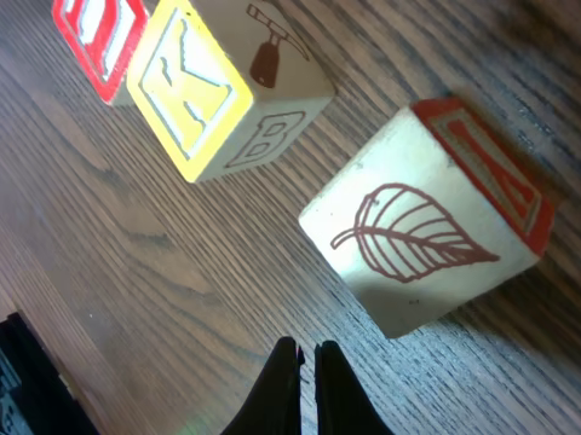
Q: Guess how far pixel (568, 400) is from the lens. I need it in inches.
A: 3.2in
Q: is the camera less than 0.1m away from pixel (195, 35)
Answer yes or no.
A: yes
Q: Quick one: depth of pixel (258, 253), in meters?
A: 0.128m
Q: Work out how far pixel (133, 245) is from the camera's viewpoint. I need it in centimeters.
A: 17.5cm
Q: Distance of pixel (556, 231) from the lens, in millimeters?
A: 73mm
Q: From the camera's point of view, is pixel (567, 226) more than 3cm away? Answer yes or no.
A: yes
